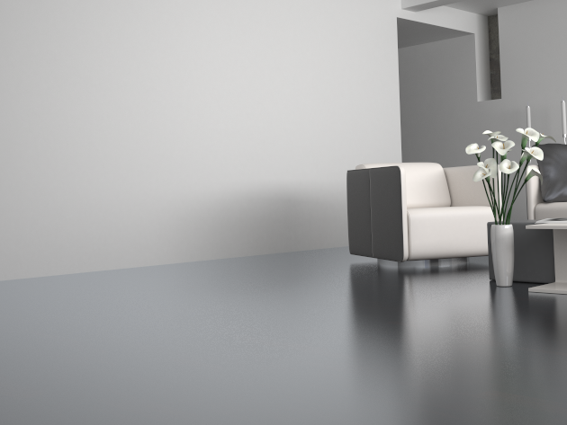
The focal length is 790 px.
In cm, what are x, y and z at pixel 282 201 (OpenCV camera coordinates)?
(-1, -10, 682)

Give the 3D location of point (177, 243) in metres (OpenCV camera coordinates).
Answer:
(-0.80, 0.24, 6.08)

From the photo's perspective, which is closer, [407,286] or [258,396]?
[258,396]

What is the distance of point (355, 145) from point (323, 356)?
513cm

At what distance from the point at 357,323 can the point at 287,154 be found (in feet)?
12.9

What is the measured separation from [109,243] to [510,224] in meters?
2.91

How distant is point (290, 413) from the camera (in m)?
1.84

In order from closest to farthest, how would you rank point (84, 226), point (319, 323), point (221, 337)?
point (221, 337), point (319, 323), point (84, 226)

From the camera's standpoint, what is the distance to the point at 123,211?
576cm

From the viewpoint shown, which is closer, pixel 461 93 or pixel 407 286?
pixel 407 286

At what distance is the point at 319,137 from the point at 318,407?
5376 millimetres

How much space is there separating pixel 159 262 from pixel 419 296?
2708mm

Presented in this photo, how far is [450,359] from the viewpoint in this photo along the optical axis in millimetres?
2347

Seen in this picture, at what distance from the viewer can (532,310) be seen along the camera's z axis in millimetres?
3216

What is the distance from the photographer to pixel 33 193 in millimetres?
5298

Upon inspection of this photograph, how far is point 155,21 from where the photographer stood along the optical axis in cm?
593

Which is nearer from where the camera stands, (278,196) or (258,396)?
(258,396)

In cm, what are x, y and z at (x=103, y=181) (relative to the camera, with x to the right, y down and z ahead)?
(-127, -23, 565)

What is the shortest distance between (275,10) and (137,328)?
169 inches

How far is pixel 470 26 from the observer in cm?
878

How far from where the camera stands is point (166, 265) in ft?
19.4

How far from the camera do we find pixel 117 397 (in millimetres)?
2046

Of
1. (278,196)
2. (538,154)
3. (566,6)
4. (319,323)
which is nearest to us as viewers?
(319,323)
